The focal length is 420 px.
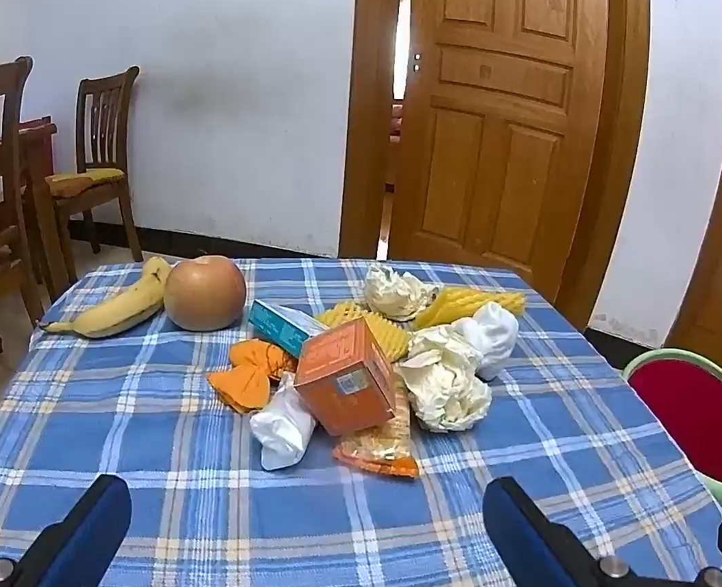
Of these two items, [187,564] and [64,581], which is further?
[187,564]

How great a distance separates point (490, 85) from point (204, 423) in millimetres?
1642

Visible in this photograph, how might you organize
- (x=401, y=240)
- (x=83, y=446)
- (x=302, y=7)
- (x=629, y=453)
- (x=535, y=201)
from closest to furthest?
(x=83, y=446) → (x=629, y=453) → (x=302, y=7) → (x=535, y=201) → (x=401, y=240)

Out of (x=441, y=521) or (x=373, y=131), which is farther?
(x=373, y=131)

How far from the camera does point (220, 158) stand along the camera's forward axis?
63.02 inches

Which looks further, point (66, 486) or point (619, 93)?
point (619, 93)

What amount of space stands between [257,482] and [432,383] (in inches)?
4.86

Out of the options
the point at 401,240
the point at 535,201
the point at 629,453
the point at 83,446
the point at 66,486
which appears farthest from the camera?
the point at 401,240

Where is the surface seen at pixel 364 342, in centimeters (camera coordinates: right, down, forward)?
(0.2, 2.8, 23.6)

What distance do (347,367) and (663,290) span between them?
1.540 m

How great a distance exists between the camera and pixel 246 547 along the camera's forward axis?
180 mm

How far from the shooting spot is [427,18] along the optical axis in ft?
4.791

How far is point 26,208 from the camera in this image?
104.0 centimetres

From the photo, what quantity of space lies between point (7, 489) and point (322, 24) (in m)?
1.544

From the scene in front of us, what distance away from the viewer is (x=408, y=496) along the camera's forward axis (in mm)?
225

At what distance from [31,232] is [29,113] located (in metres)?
1.319

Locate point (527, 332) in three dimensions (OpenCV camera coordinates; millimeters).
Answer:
(179, 37, 426)

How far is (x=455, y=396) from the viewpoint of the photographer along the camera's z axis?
0.258m

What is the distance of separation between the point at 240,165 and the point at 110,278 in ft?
4.210

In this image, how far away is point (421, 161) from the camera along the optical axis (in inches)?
68.32

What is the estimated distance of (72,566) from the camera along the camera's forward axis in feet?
0.186

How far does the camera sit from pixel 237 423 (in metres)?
0.258

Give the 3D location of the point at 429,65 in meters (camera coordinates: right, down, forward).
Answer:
(0.305, -0.946, 1.545)
